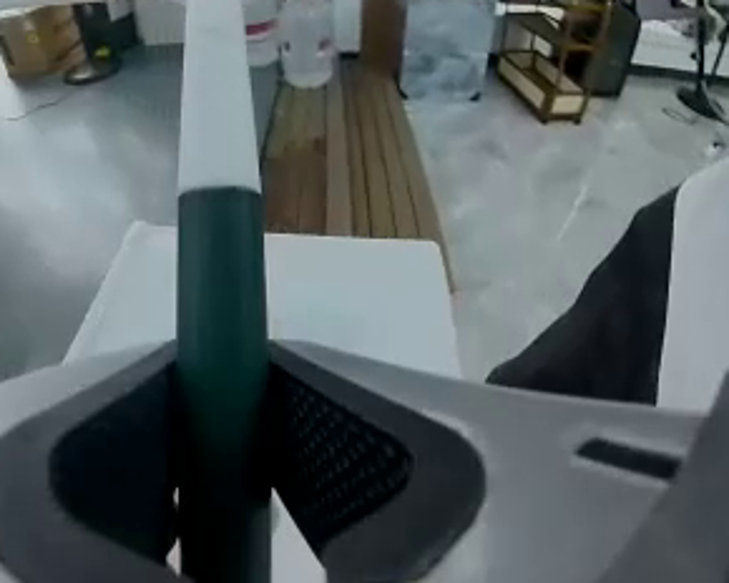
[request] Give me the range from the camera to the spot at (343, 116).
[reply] 162.8 centimeters
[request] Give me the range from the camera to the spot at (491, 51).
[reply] 234.2 centimeters
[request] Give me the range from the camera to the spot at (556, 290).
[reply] 145.6 centimeters
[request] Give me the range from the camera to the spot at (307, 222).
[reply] 123.6 centimeters
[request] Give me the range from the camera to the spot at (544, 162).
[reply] 188.3 centimeters
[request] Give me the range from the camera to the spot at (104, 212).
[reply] 103.2 centimeters
